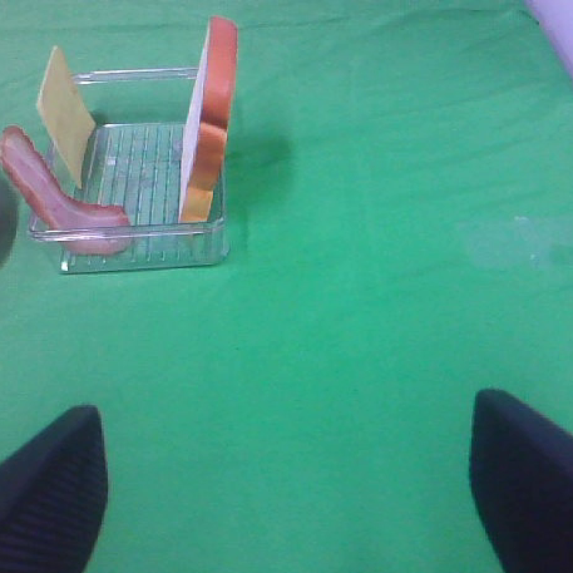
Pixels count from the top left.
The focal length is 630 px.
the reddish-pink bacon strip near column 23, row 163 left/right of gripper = left
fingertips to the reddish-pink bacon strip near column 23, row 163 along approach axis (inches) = 13
